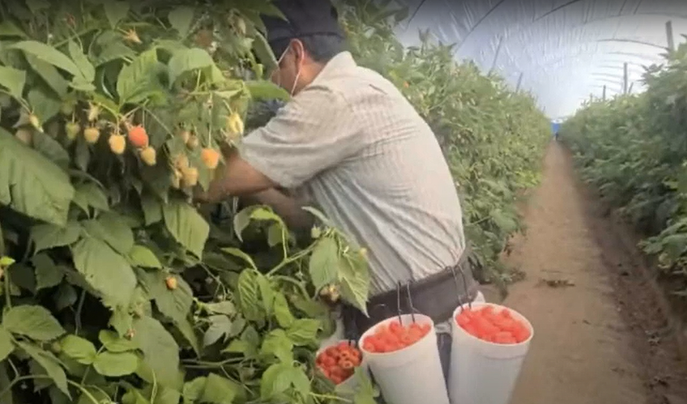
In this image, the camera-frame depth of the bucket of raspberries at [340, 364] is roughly 2.85 meters.
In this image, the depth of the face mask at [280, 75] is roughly 2.99 meters.
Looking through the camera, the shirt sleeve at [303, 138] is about 2.80 meters away.
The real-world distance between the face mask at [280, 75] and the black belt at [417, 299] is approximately 0.60 meters.
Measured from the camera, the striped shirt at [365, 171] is 2.91 meters away.
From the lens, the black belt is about 3.00 meters away.
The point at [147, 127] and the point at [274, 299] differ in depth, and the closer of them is the point at [147, 127].
